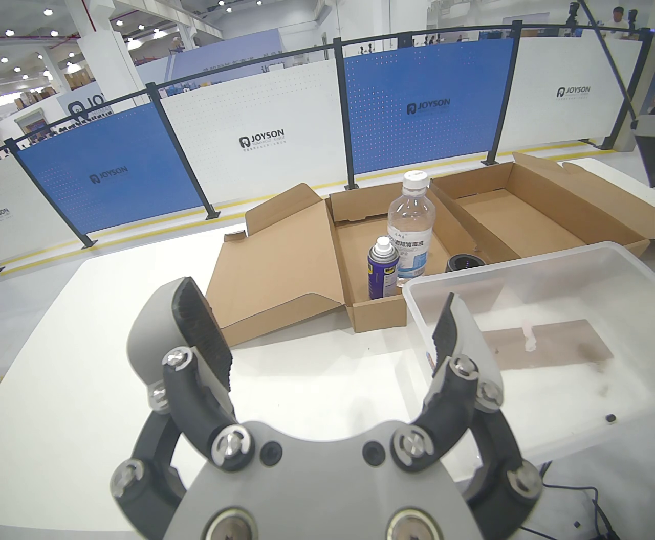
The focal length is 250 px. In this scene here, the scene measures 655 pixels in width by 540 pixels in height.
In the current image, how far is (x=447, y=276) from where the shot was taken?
290 millimetres

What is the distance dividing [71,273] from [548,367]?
11.077 feet

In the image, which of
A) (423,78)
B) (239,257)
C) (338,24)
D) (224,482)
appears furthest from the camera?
(338,24)

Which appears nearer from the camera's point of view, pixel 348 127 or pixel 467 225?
pixel 467 225

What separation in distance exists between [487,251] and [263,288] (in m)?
0.391

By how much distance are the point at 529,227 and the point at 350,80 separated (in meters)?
2.105

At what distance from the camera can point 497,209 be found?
53.1cm

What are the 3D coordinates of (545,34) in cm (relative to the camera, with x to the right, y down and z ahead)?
(187.9, -209.4, 176.3)

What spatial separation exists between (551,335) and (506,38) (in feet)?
8.999

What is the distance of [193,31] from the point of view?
2153 mm

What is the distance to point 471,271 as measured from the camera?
0.292 metres

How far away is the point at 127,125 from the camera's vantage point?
193.7 cm

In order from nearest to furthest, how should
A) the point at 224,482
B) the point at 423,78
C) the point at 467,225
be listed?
the point at 224,482 < the point at 467,225 < the point at 423,78

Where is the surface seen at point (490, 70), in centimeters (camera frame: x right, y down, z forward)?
(141.3, -178.3, 191.1)

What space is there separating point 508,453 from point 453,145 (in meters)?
2.932

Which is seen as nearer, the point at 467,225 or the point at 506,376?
the point at 506,376

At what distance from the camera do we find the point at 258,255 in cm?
50.3

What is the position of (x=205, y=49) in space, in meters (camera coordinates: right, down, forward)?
(-1.056, -2.086, 2.053)

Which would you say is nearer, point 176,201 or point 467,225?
point 467,225

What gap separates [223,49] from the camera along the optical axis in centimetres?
206.7

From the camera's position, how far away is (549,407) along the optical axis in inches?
10.30

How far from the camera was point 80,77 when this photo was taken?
2237 millimetres

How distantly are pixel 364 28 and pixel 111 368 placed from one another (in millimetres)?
3261
